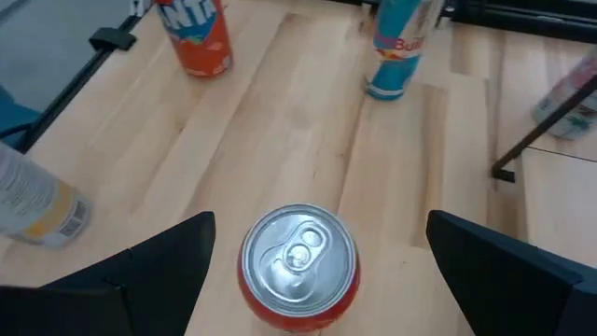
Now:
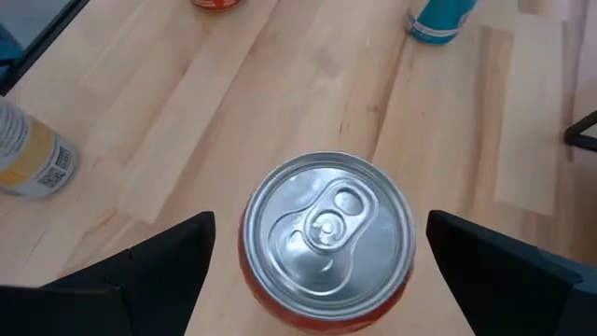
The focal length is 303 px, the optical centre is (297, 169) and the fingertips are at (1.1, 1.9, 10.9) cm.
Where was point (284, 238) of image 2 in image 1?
[269, 264]
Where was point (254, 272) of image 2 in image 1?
[249, 288]
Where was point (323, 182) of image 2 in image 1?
[294, 224]
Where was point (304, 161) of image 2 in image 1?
[282, 209]
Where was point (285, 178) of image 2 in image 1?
[269, 222]
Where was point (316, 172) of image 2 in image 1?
[290, 217]
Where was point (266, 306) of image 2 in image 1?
[259, 314]
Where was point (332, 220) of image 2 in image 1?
[302, 251]
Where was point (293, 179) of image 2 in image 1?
[274, 223]
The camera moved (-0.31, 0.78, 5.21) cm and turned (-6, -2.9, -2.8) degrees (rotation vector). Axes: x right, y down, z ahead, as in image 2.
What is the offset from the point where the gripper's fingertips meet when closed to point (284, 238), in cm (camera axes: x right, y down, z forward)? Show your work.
Match in image 1: (269, 264)
Lens distortion: small
Without the rotation = (269, 264) rotated by (6, 2.9, 2.8) degrees = (281, 229)
Parallax in y = 229 - 238 = -9 px, too small to triangulate
Depth by eye ~ 9.3 cm
Right of the camera = (x - centre x) * depth / focal length = (284 - 297) * 9.3 / 303 = -0.4 cm
Down from the camera = (y - centre y) * depth / focal length = (238 - 169) * 9.3 / 303 = 2.1 cm
Offset = (right, down, depth) - fingertips = (-0.4, 2.1, 9.3) - (1.1, 1.9, 10.9) = (-1.5, 0.2, -1.6) cm
Would closing now pinch that exact spot? yes
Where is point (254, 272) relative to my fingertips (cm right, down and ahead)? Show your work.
Match in image 1: (249, 288)
Lens distortion: small
Without the rotation = (249, 288) rotated by (6, 2.9, 2.8) degrees = (261, 250)
Parallax in y = 250 - 272 = -22 px
Pixels from centre = 250 - 169 = 81 px
Depth = (focal length * move down - pixels from centre * move ahead) / parallax = (303 * 0.78 - 81 * 5.21) / (-22) = (236.34 - 422.01) / (-22) = -185.67 / (-22) = 8.4 cm
Right of the camera = (x - centre x) * depth / focal length = (254 - 297) * 8.4 / 303 = -1.2 cm
Down from the camera = (y - centre y) * depth / focal length = (272 - 169) * 8.4 / 303 = 2.9 cm
Offset = (right, down, depth) - fingertips = (-1.2, 2.9, 8.4) - (1.1, 1.9, 10.9) = (-2.3, 1.0, -2.5) cm
Would closing now pinch that exact spot? maybe
